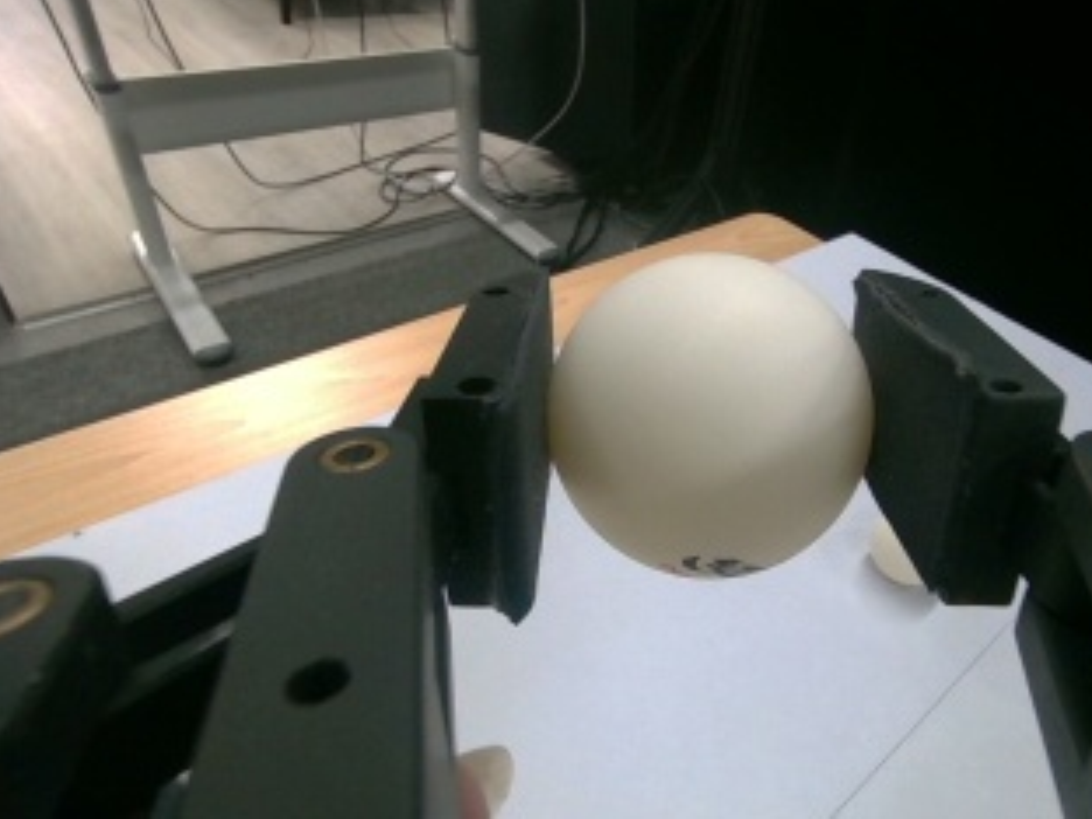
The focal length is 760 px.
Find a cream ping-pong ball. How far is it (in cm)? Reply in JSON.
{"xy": [708, 407], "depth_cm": 9.8}
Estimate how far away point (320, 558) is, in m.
0.063
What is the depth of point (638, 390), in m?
0.100
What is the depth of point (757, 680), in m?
0.328
